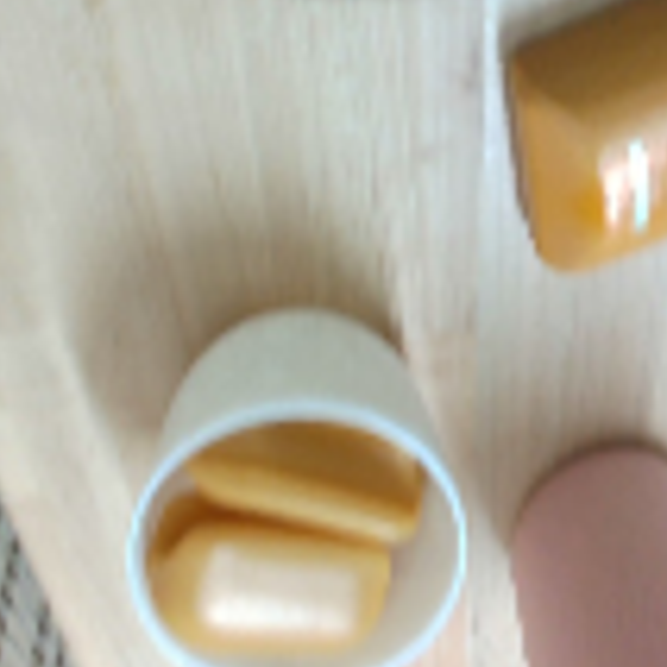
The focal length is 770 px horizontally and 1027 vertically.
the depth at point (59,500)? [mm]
301 mm

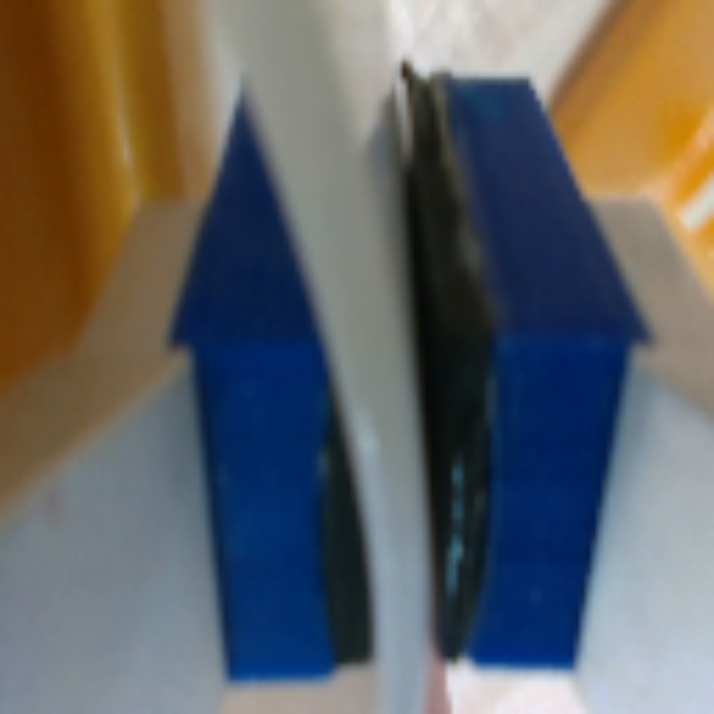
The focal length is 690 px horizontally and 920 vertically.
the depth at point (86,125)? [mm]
144 mm

